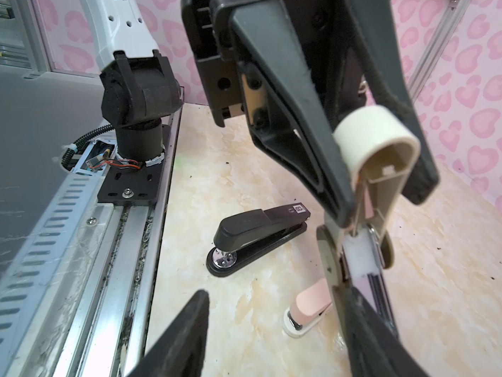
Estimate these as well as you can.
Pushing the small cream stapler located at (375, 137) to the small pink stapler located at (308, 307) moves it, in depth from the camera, farther
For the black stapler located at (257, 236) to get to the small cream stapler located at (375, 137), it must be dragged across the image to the right.
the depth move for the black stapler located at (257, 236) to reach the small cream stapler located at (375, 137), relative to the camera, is closer
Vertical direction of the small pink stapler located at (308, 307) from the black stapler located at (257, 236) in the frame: down
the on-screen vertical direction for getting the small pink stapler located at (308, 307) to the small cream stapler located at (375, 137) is up
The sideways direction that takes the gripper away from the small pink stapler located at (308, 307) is left.
